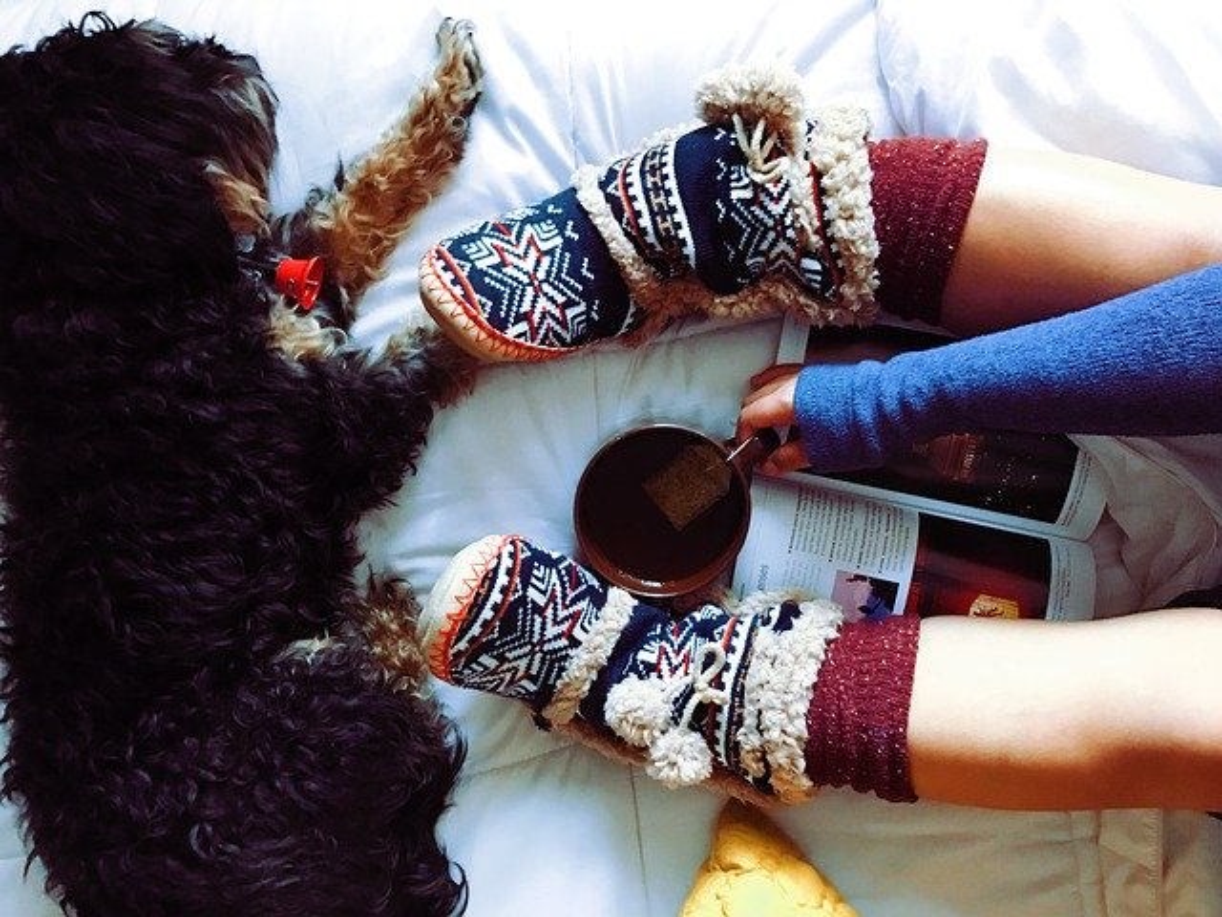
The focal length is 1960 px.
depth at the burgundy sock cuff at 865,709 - 1.115m.
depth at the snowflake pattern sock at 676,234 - 1.140m.
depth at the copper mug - 1.212m.
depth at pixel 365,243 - 1.204m.
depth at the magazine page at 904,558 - 1.192m.
